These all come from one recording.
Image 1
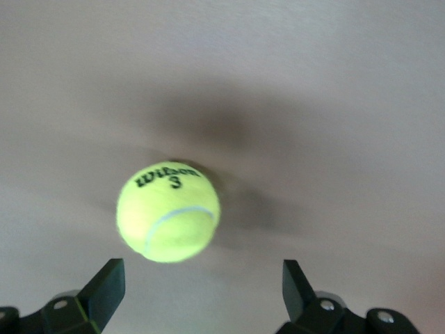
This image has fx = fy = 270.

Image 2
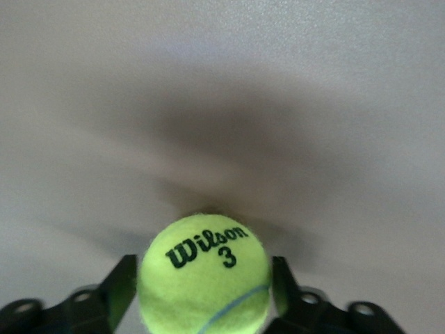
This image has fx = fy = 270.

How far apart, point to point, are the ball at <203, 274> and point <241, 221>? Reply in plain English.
0.059 m or so.
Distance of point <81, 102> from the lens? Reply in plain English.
Roughly 0.145 m.
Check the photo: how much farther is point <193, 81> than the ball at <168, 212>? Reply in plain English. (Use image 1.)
Looks like 0.039 m.
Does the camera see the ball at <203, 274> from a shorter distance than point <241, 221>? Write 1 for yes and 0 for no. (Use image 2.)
1
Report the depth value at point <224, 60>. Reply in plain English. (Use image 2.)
Around 0.129 m.
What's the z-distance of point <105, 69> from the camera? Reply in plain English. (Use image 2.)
Somewhere near 0.136 m.
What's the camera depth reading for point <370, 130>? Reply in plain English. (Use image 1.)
The depth is 0.183 m.
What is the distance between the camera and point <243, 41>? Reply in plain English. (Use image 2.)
The depth is 0.125 m.
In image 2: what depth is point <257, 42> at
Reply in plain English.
Depth: 0.124 m.
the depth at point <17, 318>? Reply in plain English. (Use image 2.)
It's about 0.096 m away.
